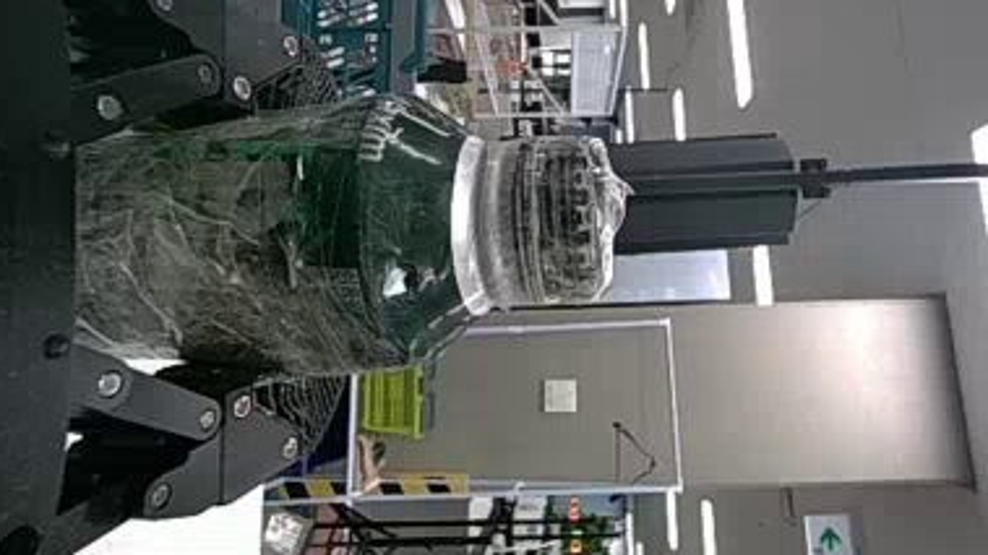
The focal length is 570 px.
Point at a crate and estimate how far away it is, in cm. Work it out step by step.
Location: (392, 407)
Opposite edges: (363, 403), (423, 403)
Size in pixels = 423 - 363 = 60 px
Physical size: about 20.8 cm
Distance from the camera = focal length * physical size / size in pixels = 570 * 20.8 / 60 = 197.6 cm
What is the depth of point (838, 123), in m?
3.033
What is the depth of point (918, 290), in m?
2.367
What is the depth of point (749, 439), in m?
2.132
